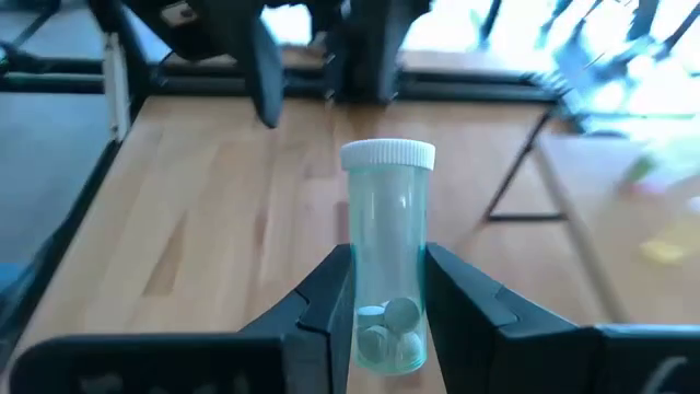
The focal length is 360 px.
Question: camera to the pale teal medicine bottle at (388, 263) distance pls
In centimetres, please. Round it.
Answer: 10 centimetres or so.

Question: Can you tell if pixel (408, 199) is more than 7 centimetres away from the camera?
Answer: Yes

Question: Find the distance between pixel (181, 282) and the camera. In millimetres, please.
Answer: 400 millimetres from the camera.

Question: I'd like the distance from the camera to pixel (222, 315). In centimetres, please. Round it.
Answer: 38 centimetres or so.

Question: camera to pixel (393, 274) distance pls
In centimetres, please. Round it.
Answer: Depth: 10 centimetres.

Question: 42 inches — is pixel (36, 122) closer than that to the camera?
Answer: Yes

